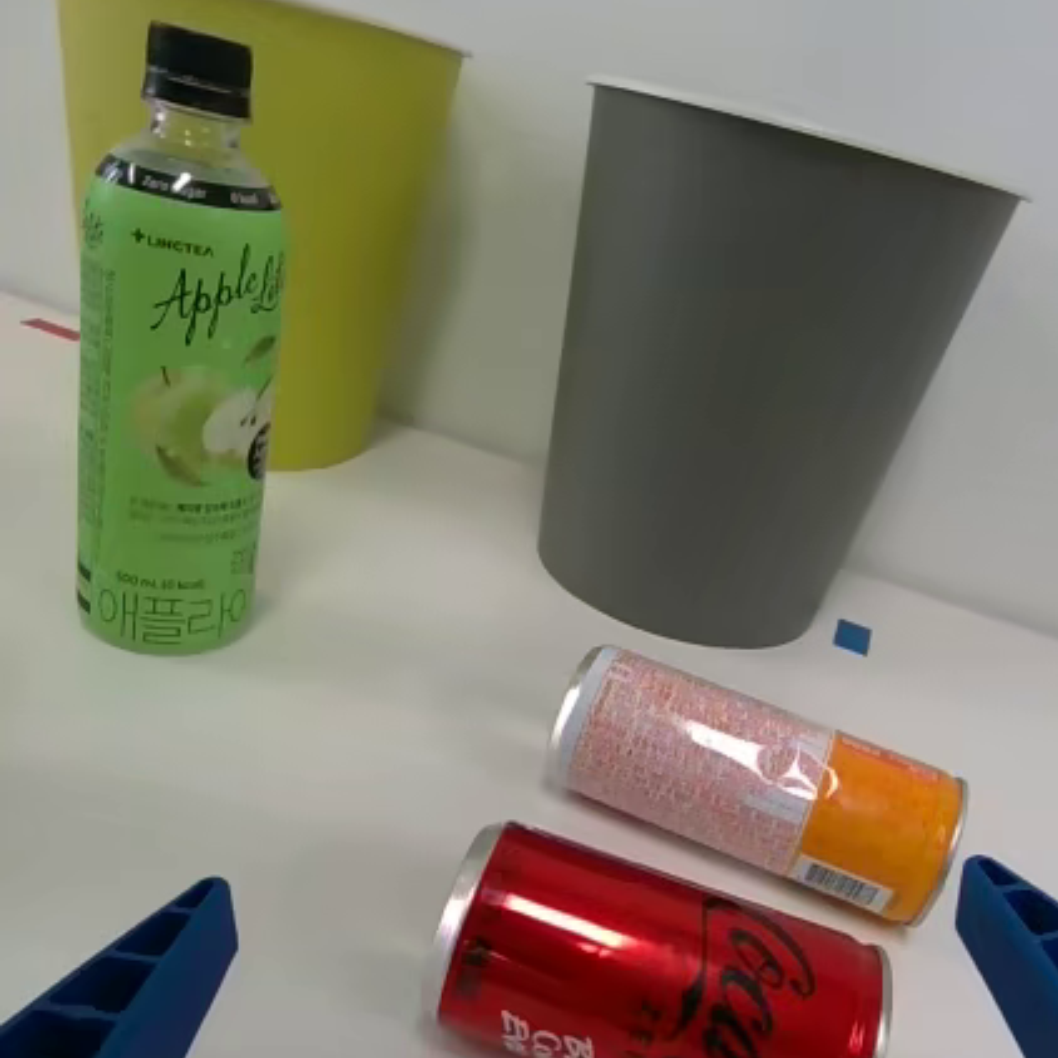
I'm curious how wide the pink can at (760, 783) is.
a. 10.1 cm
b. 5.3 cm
b

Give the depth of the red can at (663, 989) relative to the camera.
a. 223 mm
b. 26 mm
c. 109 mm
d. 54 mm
a

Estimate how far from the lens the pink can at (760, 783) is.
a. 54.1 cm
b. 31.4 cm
b

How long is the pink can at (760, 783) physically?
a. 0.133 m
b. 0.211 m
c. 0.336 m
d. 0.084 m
a

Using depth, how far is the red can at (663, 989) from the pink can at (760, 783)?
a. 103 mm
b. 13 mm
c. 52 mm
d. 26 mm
a

